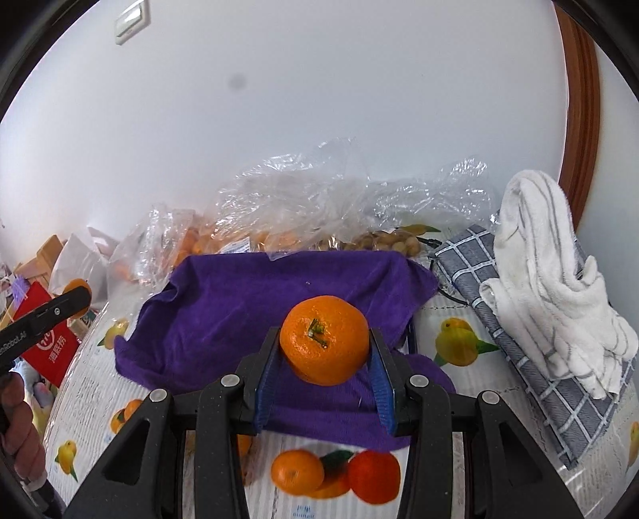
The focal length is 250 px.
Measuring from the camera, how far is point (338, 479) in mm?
147

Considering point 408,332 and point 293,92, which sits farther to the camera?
point 293,92

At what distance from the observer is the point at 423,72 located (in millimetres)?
249

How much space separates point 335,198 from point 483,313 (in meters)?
0.236

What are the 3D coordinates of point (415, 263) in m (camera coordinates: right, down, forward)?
(0.113, -0.010, 0.293)

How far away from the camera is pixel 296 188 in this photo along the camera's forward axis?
0.346 m

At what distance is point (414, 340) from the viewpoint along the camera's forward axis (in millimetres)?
207

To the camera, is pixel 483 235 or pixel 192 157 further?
pixel 192 157

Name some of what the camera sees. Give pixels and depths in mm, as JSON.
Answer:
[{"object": "mandarin", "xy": [323, 339], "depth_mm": 97}]

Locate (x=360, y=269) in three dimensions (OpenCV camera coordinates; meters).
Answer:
(0.045, -0.003, 0.303)

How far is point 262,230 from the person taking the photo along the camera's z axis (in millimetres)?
359

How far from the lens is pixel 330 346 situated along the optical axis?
3.78 inches

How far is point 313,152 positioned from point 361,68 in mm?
152

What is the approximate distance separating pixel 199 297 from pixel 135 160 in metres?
0.338

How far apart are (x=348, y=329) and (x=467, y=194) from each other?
0.237 meters

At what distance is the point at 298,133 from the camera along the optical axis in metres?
0.330

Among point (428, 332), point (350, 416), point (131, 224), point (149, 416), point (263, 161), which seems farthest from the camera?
point (131, 224)

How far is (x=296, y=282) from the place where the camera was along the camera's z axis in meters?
0.324
